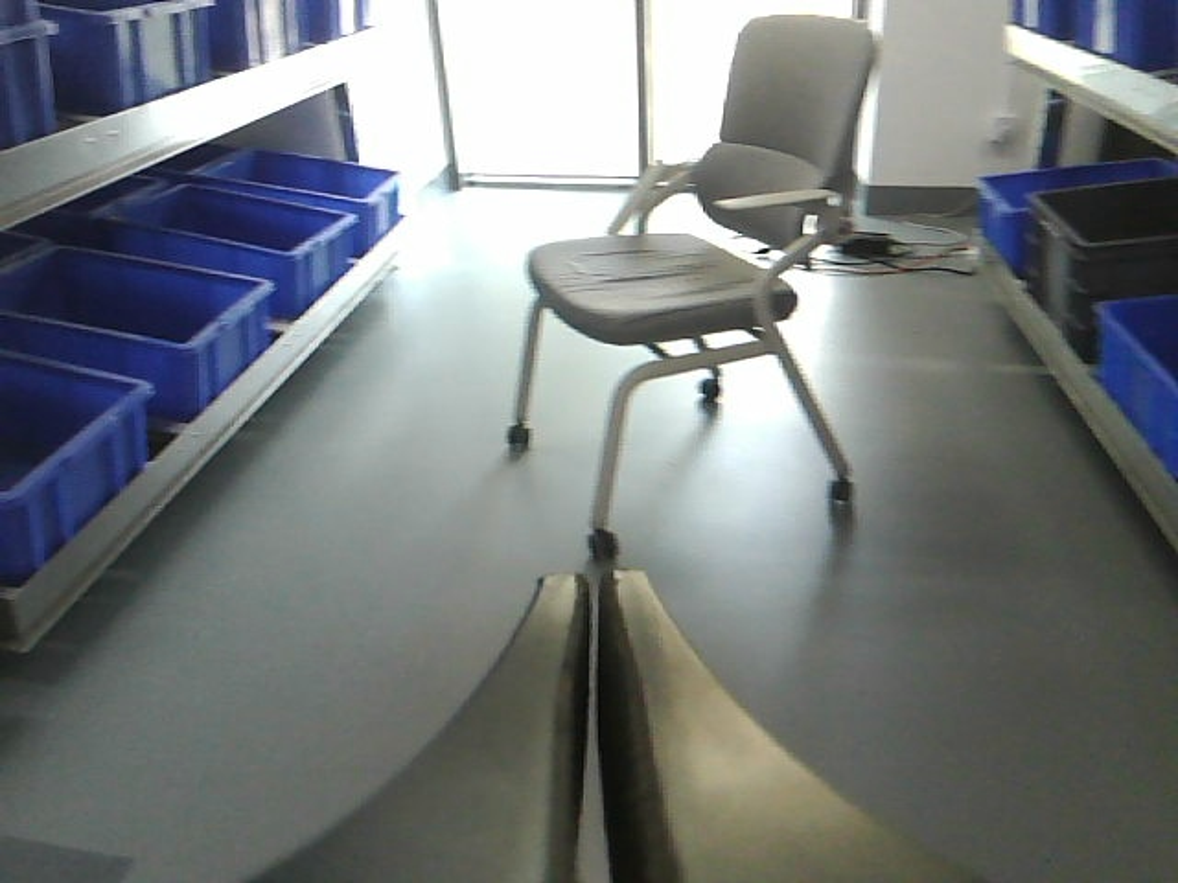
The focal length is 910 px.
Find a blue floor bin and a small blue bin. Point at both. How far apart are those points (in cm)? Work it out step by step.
Blue floor bin: at (63, 418), depth ~ 152.0 cm
Small blue bin: at (350, 188), depth ~ 267.7 cm
Offset in the image plane ~ 68.9 cm
Depth offset = 267.7 - 152.0 = 115.7 cm
Straight-line distance = sqrt(offset in the image plane**2 + depth offset**2) = sqrt(68.9**2 + 115.7**2) = 134.7 cm
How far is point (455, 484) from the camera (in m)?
1.882
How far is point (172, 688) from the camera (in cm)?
140.4
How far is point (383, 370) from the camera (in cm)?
237.6
